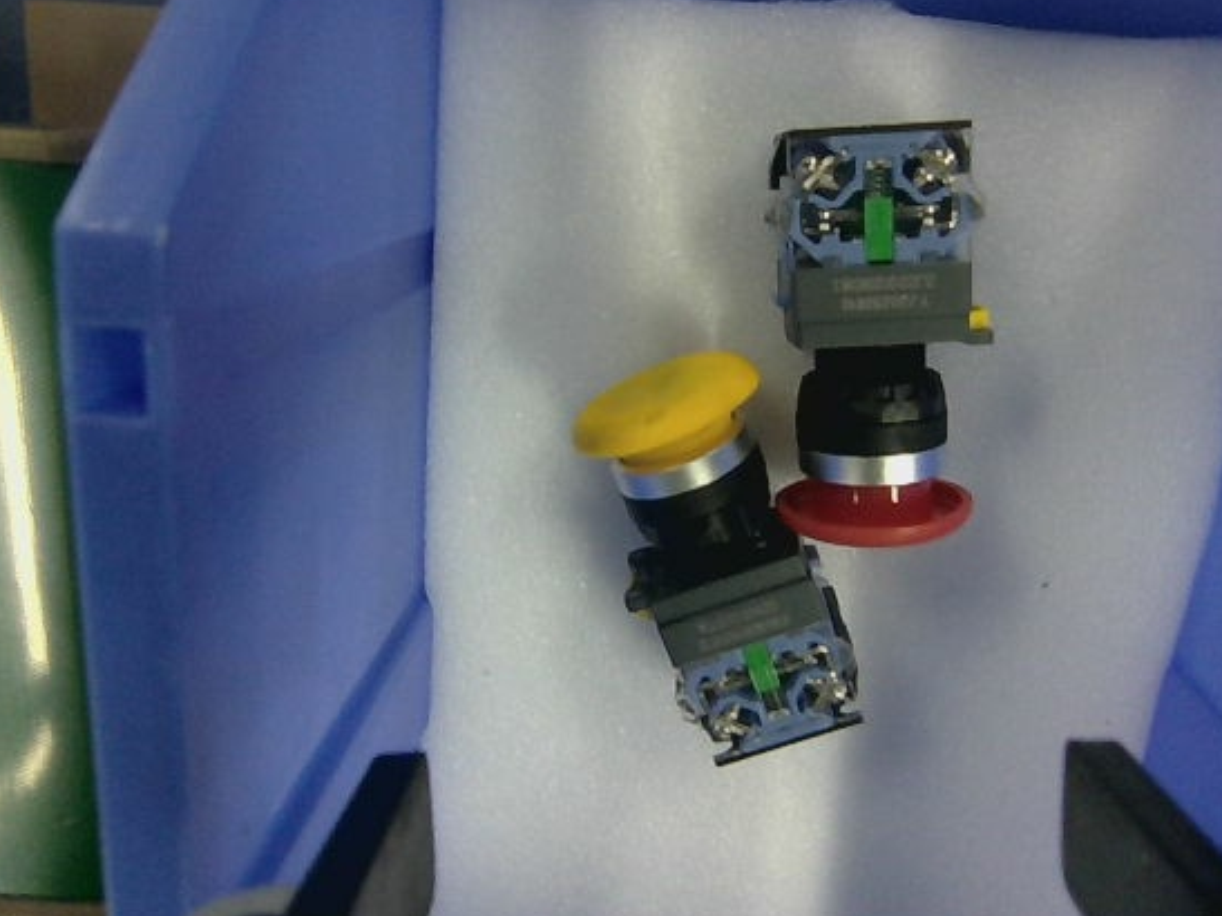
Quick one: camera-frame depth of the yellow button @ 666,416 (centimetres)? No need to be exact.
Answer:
About 20 cm.
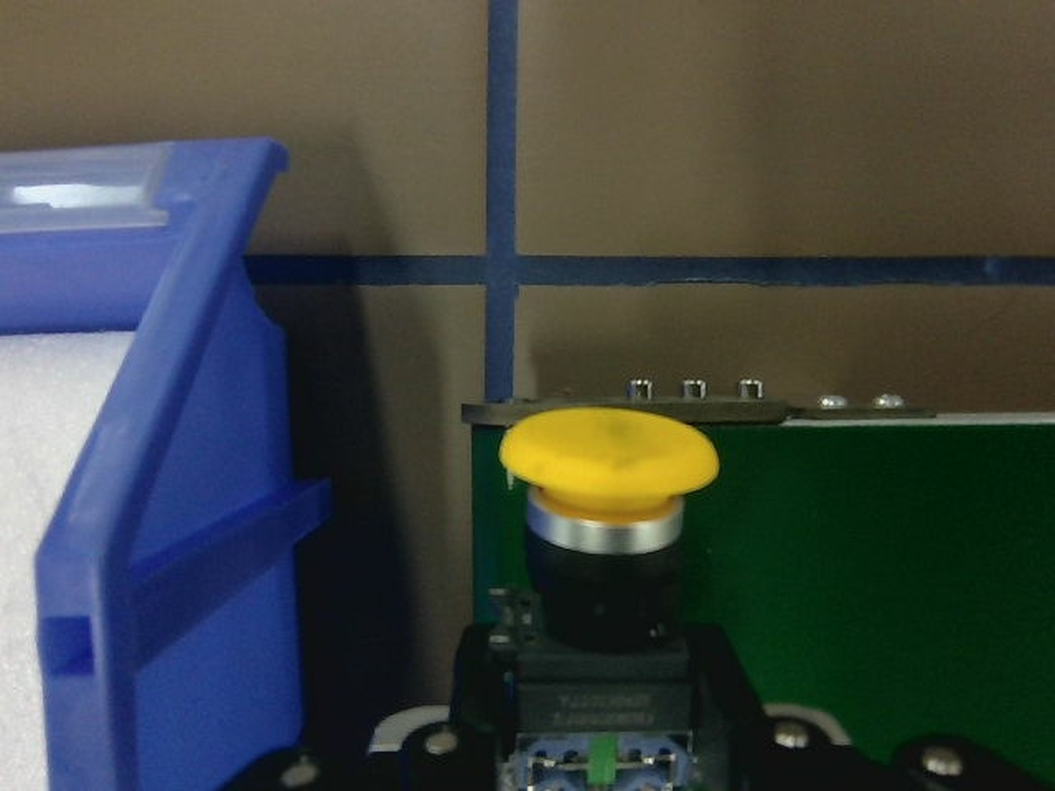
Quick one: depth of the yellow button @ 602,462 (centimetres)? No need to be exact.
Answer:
About 14 cm.
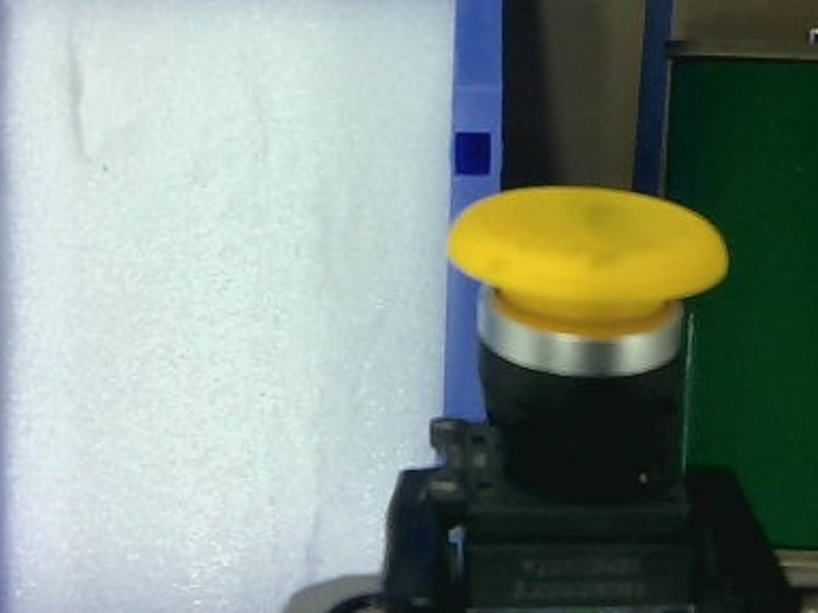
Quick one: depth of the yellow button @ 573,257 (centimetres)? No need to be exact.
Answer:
About 14 cm.
